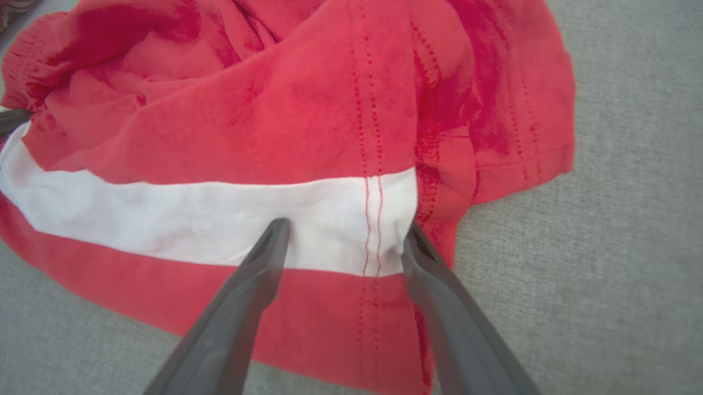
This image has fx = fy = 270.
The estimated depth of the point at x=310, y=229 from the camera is 0.106 metres.
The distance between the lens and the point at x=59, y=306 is 0.136 metres.
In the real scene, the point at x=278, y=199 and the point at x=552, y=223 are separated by 0.106 metres, point to point.
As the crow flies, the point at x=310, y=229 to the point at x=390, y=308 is 0.043 metres.
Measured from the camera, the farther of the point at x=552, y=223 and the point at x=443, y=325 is the point at x=552, y=223.
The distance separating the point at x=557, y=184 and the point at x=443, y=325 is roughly 0.081 metres.
